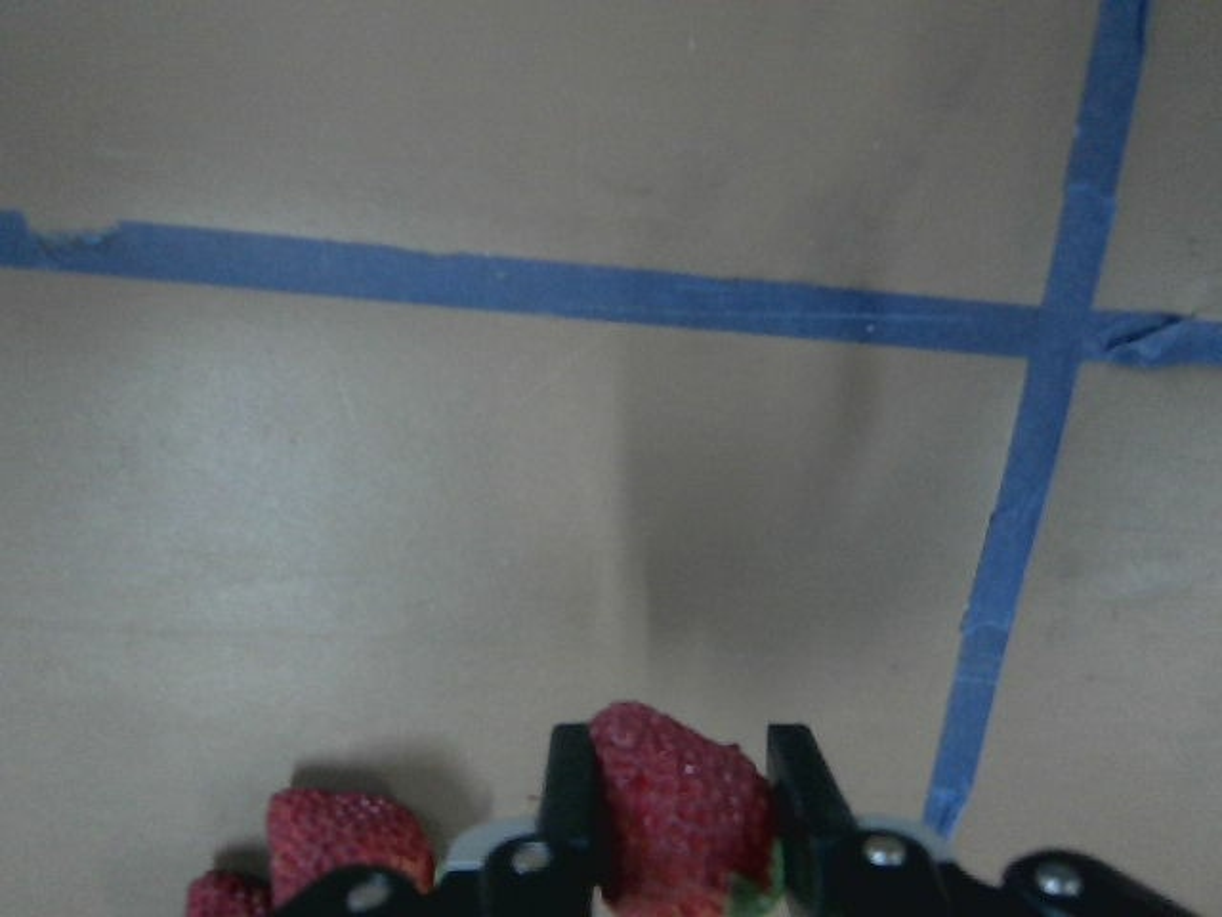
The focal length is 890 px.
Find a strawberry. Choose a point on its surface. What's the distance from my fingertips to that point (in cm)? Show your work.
Where the fingertips would meet: pixel (681, 781), depth ≈ 16.0 cm
Strawberry: pixel (694, 845), depth ≈ 12.6 cm
Forward = object depth - fingertip depth = 12.6 - 16.0 = -3.4 cm
Right of the fingertips ≈ -0.1 cm
Down from the fingertips ≈ -0.3 cm
Straight-line distance = √(forward² + right² + down²) = √((-3.4)² + (-0.1)² + (-0.3)²) = 3.4 cm
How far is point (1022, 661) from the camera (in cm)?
19.1
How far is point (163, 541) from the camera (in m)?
0.174
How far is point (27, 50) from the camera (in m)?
0.149
